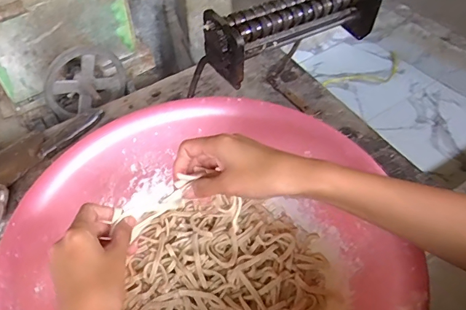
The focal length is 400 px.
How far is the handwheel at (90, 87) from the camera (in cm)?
96.3
